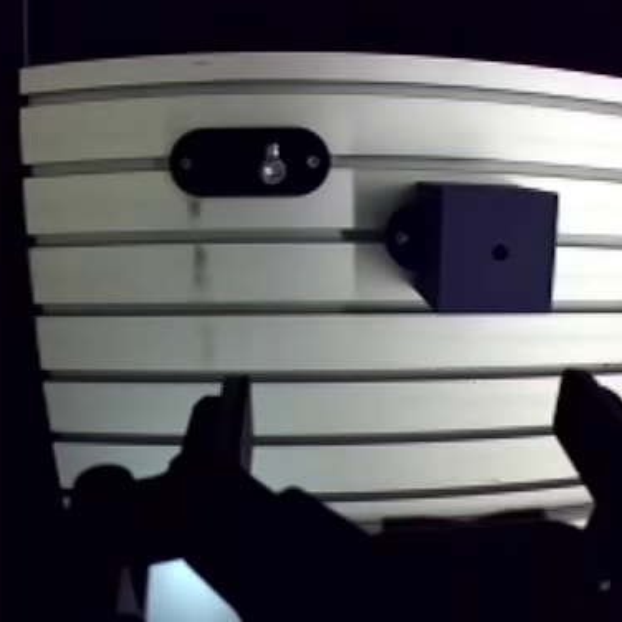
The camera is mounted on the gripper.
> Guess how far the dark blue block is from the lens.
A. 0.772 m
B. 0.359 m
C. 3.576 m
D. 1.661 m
B.
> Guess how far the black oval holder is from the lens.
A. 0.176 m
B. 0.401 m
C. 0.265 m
B.
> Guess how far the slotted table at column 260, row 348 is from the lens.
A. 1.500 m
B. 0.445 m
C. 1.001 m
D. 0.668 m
B.
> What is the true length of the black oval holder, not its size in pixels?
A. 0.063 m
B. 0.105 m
B.
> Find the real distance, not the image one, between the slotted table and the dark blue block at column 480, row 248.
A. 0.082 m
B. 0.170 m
B.
